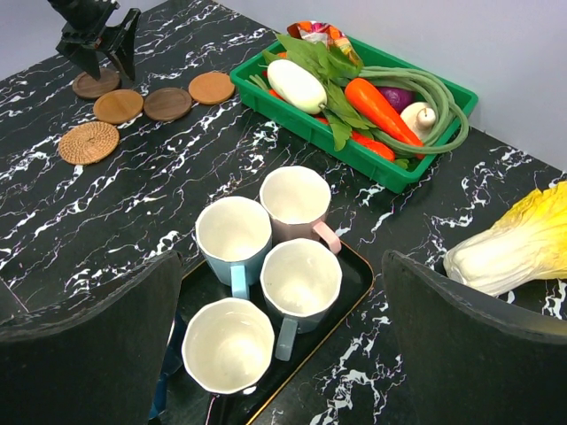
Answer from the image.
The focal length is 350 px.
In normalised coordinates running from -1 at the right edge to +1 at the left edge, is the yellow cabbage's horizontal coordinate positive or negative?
negative

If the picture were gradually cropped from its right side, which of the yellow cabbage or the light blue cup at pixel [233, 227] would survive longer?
the light blue cup

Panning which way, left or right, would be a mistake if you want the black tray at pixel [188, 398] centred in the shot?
right

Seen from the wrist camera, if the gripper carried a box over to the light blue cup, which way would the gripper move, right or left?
left

